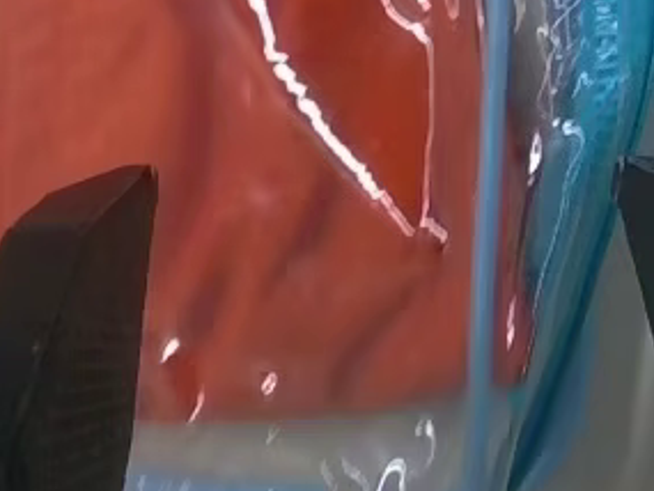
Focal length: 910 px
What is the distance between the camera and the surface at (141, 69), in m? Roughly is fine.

Its depth is about 0.16 m.

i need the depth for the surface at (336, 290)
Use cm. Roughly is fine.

Depth: 14 cm.

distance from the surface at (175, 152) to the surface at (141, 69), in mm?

The distance is about 21 mm.

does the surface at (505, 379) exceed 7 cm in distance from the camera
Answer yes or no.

Yes

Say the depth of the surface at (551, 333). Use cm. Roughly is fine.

The camera is 12 cm from the surface at (551, 333).

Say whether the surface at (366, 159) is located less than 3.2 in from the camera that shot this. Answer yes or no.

No

